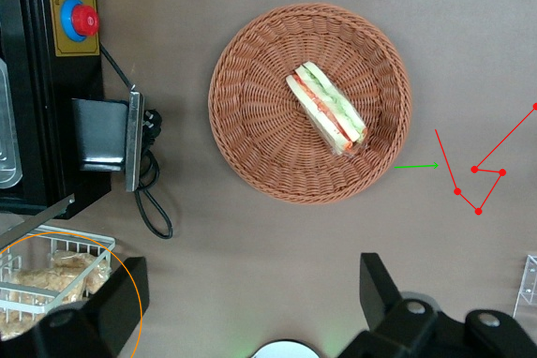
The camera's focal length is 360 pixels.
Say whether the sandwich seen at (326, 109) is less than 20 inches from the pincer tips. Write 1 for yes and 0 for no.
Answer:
1
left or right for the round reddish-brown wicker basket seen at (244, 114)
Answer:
left
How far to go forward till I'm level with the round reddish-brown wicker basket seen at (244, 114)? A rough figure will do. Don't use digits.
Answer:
seventeen inches
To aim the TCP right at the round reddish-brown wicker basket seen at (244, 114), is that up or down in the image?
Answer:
up
